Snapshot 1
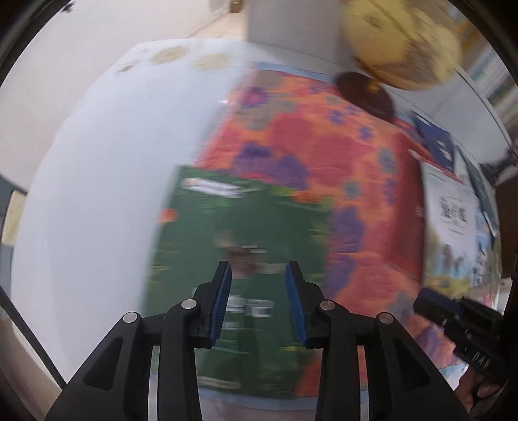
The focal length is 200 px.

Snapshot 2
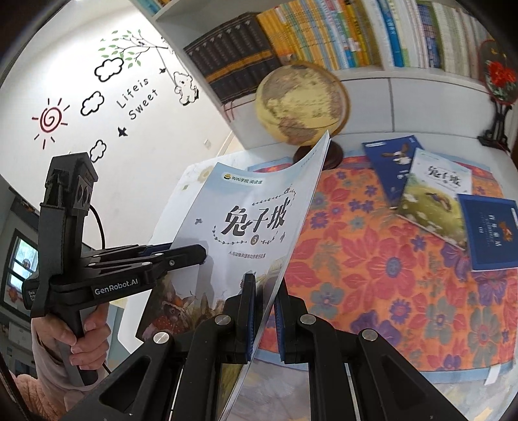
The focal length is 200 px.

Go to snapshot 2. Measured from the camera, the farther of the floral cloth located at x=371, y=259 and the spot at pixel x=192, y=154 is the spot at pixel x=192, y=154.
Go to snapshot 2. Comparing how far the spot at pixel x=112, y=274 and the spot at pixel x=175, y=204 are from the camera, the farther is the spot at pixel x=175, y=204.
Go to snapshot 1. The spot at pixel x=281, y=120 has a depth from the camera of 23.6 cm.
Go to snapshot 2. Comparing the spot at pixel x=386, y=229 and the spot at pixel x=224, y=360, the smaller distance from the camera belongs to the spot at pixel x=224, y=360.
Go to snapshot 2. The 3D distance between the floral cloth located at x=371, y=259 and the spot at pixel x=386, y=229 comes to 6.6 cm.
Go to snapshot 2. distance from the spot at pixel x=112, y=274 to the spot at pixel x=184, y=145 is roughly 196.1 cm
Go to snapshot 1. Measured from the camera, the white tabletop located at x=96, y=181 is 20.7 cm away.
